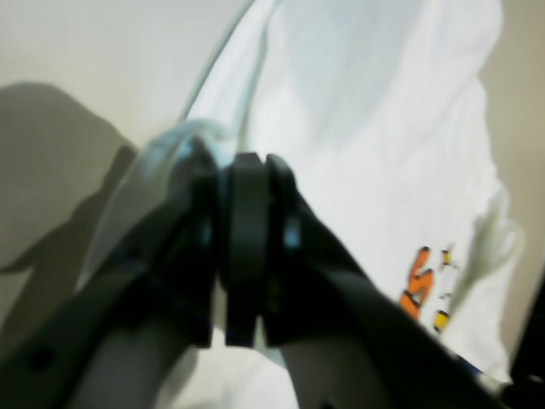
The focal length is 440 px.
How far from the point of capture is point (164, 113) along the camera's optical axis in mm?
142

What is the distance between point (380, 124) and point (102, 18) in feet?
0.548

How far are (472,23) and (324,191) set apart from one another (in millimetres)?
194

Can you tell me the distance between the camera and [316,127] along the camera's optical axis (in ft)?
0.675

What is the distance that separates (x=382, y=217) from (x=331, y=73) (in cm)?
10.2

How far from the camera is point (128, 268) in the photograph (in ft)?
0.257

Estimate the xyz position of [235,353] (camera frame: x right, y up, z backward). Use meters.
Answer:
(-0.017, -0.065, -0.190)

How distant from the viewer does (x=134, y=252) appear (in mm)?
83

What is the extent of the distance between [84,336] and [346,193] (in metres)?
0.187

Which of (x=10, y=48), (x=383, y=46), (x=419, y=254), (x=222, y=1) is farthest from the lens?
(x=419, y=254)

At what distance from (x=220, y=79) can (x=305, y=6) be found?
5.6cm

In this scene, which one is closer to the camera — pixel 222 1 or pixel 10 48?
pixel 10 48

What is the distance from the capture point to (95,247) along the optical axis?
0.429ft

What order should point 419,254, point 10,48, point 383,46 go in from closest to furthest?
point 10,48, point 383,46, point 419,254

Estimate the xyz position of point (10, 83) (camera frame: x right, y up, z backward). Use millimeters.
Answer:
(-65, 30, -107)

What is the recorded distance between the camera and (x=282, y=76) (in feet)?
0.597

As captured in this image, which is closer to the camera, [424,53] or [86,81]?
[86,81]

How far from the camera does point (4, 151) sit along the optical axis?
0.355 feet

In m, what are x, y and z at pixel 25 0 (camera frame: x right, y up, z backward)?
(-0.061, 0.051, -0.107)

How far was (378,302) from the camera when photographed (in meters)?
0.074

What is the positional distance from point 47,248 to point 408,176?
22.8cm

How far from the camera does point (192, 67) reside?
0.485 feet

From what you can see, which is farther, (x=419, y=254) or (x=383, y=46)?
(x=419, y=254)
